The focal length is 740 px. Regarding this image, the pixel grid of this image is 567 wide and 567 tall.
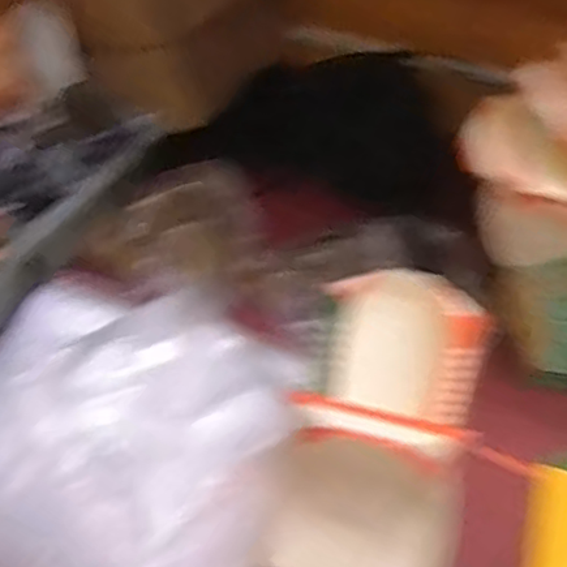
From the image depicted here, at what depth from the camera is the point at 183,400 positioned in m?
0.653

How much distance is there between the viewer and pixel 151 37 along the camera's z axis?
2.705 feet

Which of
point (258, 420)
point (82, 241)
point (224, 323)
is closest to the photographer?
point (258, 420)

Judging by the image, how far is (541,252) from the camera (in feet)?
1.853

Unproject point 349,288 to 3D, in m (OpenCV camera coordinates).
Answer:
(0.047, 0.004, 0.542)

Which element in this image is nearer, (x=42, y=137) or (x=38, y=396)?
(x=38, y=396)

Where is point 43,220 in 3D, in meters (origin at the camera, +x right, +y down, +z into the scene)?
(-0.245, -0.064, 0.742)

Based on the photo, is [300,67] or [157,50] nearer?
[157,50]

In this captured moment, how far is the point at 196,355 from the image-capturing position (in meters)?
0.683

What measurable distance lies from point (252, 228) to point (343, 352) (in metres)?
0.327

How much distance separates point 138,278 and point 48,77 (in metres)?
0.274

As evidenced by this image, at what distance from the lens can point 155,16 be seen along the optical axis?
813 millimetres

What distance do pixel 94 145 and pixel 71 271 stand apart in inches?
5.55

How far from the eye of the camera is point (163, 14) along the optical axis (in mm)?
819

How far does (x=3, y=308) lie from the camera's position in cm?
70.8

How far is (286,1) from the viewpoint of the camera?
919mm

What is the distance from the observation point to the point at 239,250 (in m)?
0.798

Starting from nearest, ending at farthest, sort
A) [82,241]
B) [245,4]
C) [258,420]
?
[258,420]
[82,241]
[245,4]

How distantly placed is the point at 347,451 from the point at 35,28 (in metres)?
0.592

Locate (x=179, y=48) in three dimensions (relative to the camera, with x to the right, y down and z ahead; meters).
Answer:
(-0.123, -0.276, 0.860)

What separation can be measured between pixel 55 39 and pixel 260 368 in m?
0.455

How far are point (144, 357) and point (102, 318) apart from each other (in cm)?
8.5

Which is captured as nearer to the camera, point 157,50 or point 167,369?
point 167,369
